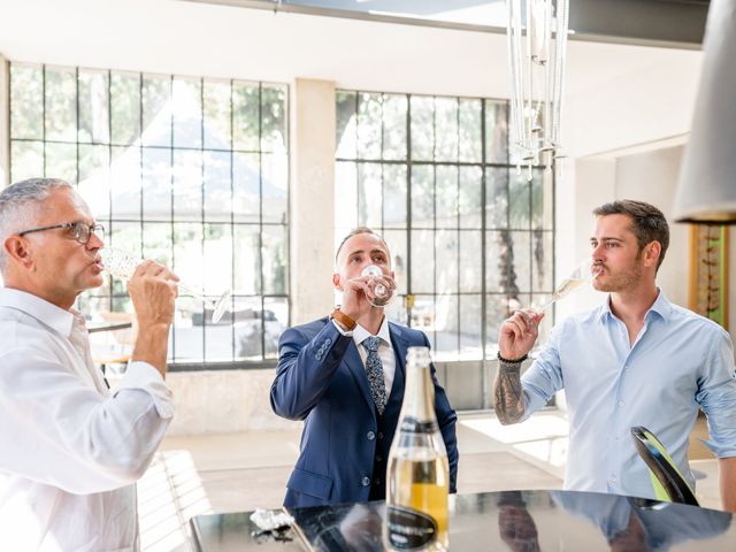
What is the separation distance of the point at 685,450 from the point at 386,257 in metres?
1.01

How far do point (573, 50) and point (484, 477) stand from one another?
3473mm

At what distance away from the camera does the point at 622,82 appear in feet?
21.1

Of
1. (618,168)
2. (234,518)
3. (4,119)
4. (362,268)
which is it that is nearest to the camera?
(234,518)

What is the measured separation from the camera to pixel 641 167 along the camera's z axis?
7.45m

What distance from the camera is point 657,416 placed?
6.37 feet

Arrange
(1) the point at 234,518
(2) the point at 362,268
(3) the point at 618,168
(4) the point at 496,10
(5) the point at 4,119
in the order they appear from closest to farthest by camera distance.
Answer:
(1) the point at 234,518
(2) the point at 362,268
(4) the point at 496,10
(5) the point at 4,119
(3) the point at 618,168

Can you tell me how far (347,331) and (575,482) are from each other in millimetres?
891

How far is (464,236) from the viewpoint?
23.8ft

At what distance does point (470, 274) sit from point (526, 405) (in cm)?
524

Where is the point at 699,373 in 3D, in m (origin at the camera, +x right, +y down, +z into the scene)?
(0.95, 0.28, 1.97)

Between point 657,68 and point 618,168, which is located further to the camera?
point 618,168

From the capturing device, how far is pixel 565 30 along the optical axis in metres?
1.84

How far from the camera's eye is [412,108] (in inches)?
277

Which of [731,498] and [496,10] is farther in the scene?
[496,10]

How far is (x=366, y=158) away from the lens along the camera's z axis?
695 cm

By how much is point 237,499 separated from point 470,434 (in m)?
2.61

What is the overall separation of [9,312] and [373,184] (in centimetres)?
579

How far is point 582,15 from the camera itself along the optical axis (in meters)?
5.20

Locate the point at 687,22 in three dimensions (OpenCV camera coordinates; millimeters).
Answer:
(2529, -2010, 5457)

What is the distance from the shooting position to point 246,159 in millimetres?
6629

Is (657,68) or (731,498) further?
(657,68)

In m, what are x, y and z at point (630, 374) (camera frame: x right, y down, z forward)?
(0.77, 0.29, 2.01)
